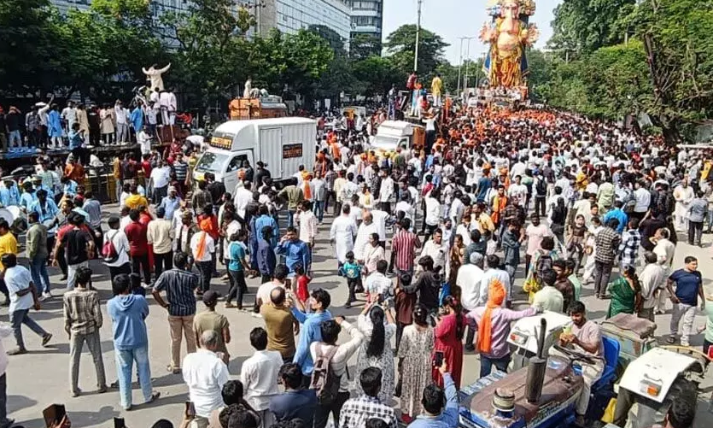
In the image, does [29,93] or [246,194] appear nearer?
[246,194]

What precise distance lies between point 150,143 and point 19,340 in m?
12.9

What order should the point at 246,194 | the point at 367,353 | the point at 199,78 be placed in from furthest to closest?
the point at 199,78 > the point at 246,194 > the point at 367,353

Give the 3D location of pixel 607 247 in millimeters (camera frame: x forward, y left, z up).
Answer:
(8954, -4030, -536)

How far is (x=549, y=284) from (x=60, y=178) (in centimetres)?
1139

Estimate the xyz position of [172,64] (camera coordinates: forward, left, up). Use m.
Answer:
(29.18, 9.06, 7.41)

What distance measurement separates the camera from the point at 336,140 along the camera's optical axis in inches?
765

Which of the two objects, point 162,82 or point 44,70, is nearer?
point 44,70

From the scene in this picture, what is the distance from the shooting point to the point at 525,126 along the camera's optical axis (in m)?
31.4

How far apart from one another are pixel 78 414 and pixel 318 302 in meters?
2.86

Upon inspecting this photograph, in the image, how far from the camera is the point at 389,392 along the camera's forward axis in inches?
235

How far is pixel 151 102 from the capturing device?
68.7ft

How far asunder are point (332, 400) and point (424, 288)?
2.27 m

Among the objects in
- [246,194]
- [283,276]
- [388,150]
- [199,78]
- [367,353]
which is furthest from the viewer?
[199,78]

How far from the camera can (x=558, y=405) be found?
460 centimetres

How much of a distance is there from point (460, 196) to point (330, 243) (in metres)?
3.30

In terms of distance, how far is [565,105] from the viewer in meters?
38.0

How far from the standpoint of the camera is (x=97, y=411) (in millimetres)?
6293

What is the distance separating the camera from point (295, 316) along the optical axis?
6.22 m

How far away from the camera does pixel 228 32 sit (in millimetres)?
31701

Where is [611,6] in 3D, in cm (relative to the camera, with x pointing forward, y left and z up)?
(4334, -2007, 1633)

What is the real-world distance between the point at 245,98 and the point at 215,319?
66.8 ft

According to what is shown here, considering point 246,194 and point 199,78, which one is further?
point 199,78
